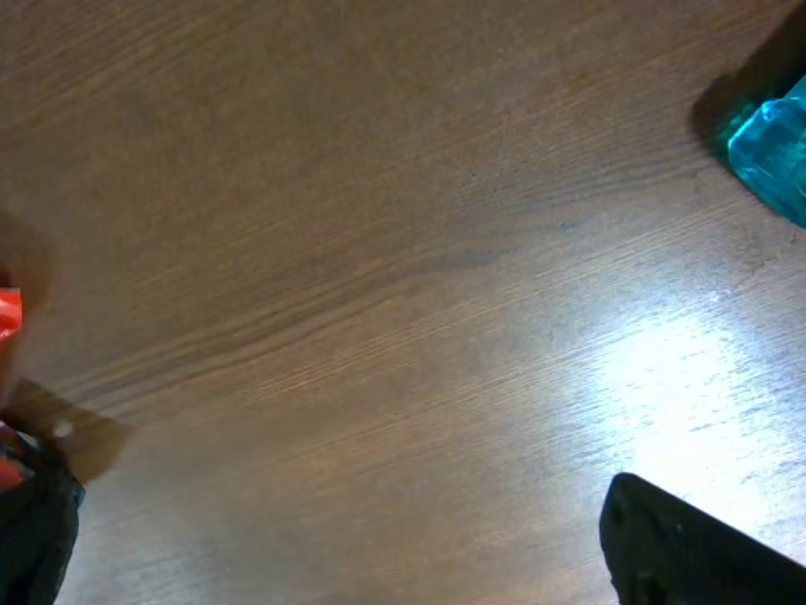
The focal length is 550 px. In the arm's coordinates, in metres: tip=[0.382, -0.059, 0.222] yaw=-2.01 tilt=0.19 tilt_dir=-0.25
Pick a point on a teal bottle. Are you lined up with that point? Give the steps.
Teal bottle: pixel (805, 143)
Going straight down, the gripper lands at: (353, 268)
Offset right in the picture ≈ 0.223 m
Offset up in the picture ≈ 0.071 m
Picture right, in the arm's axes = (cos(yaw), sin(yaw)) = (cos(-2.01), sin(-2.01)) = (-0.425, -0.905)
Picture up, in the arm's axes = (-sin(yaw), cos(yaw)) = (0.905, -0.425)
Move = offset right · picture right + offset up · picture up = 0.223 · (-0.425, -0.905) + 0.071 · (0.905, -0.425) = (-0.031, -0.232) m
New position = tip + move = (0.382, -0.059) + (-0.031, -0.232) = (0.351, -0.291) m
Distance to move = √((-0.031)² + (-0.232)²) = 0.234 m
Lined up (within 0.02 m)? 0.234 ≥ 0.02, so no
